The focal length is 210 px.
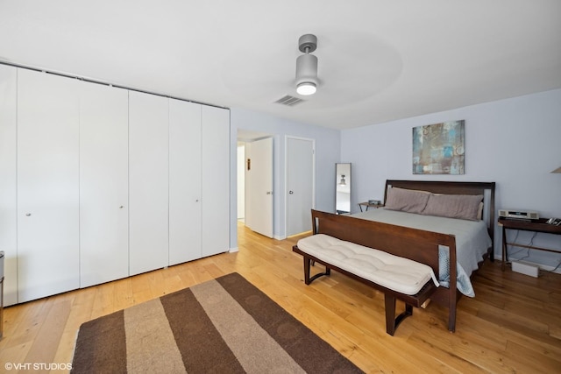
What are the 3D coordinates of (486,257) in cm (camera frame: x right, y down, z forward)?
(282, 96, 291)

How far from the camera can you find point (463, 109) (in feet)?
11.1

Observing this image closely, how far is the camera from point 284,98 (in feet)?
9.66

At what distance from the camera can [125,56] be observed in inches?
76.4

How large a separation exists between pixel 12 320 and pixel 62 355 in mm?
876

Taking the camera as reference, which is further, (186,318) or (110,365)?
(186,318)

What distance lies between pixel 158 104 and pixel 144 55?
2.96ft

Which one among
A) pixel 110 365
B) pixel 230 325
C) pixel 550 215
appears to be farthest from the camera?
pixel 550 215

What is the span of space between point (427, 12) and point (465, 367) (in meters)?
2.37

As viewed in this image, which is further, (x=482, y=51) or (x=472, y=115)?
(x=472, y=115)

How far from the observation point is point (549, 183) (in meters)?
2.78

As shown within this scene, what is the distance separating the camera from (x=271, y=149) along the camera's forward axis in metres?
4.07

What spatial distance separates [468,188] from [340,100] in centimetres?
244

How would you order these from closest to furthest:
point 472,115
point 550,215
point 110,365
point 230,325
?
point 110,365 → point 230,325 → point 550,215 → point 472,115

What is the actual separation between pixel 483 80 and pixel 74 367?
14.8 feet

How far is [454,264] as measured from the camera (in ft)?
5.58

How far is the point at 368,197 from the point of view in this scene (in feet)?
15.3

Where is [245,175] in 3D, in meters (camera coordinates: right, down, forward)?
(-0.81, -0.27, 4.98)

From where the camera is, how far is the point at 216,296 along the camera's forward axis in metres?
2.23

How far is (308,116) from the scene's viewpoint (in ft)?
12.9

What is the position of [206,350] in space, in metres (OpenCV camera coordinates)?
(-0.54, 1.19, 1.55)

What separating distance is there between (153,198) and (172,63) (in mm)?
1635
